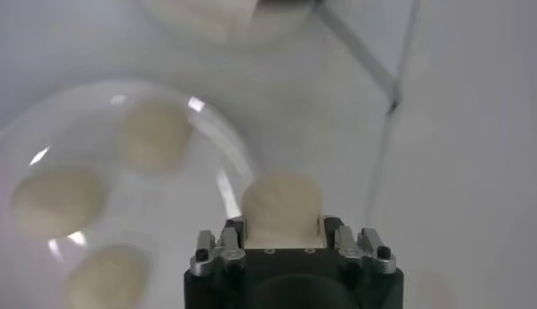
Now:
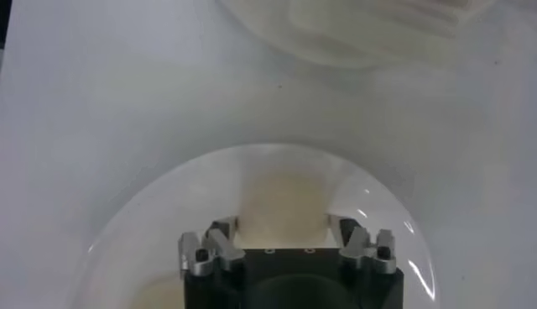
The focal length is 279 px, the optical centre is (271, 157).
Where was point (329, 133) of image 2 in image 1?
[195, 85]
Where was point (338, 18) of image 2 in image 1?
[211, 12]
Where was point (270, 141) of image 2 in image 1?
[151, 83]
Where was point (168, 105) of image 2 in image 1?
[76, 44]
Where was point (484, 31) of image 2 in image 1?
[310, 41]
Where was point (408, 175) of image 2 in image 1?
[248, 124]
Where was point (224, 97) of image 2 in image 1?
[121, 47]
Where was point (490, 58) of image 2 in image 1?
[313, 58]
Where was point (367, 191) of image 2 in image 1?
[216, 127]
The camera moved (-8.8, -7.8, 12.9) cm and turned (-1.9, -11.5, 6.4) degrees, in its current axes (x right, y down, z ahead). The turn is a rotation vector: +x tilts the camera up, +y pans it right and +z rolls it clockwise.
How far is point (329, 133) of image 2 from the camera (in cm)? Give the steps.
In image 1: (195, 85)
Lens distortion: small
Corrected for the turn = (195, 85) rotated by (1.9, 11.5, -6.4) degrees = (245, 83)
Parallax in x = 245 - 329 = -84 px
Pixels from centre = 245 - 271 = -26 px
Depth = (focal length · move right - pixels from centre · move ahead) / parallax = (279 · (-8.8) - (-26) · 12.9) / (-84) = (-2455.2 - (-335.4)) / (-84) = -2119.8 / (-84) = 25.2 cm
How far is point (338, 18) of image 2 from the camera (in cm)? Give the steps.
In image 1: (211, 12)
Lens distortion: small
Corrected for the turn = (211, 12) rotated by (1.9, 11.5, -6.4) degrees = (251, 9)
Parallax in x = 251 - 338 = -87 px
Pixels from centre = 251 - 271 = -20 px
Depth = (focal length · move right - pixels from centre · move ahead) / parallax = (279 · (-8.8) - (-20) · 12.9) / (-87) = (-2455.2 - (-258)) / (-87) = -2197.2 / (-87) = 25.3 cm
